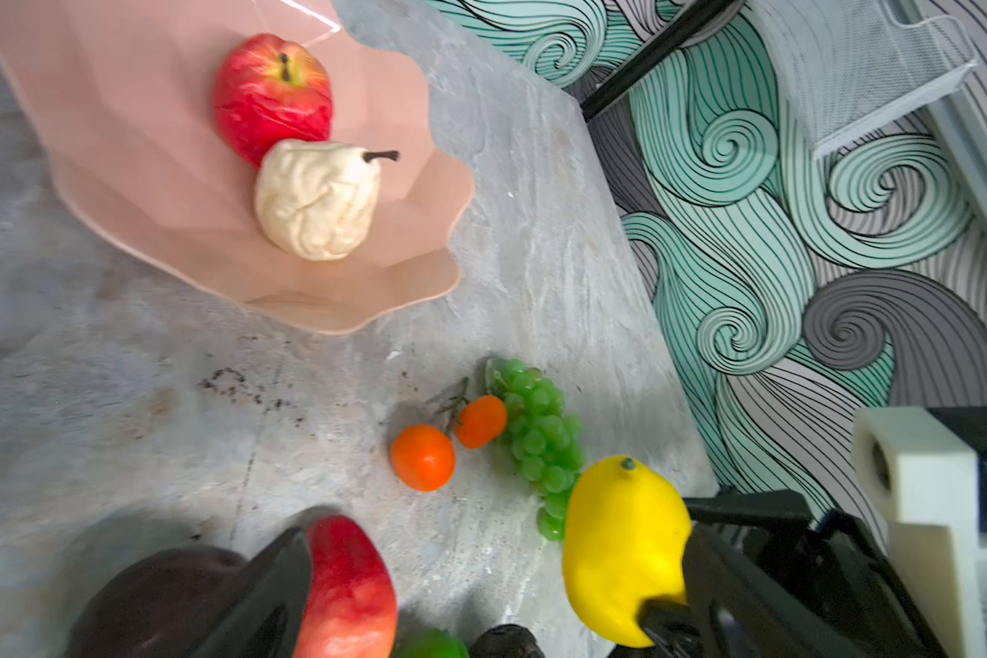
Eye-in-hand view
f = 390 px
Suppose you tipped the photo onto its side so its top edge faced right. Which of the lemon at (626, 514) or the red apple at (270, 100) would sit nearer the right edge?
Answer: the red apple
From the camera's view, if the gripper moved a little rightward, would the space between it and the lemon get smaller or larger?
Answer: smaller
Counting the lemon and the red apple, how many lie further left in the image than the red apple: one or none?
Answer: none
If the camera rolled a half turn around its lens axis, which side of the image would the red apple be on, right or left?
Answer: right
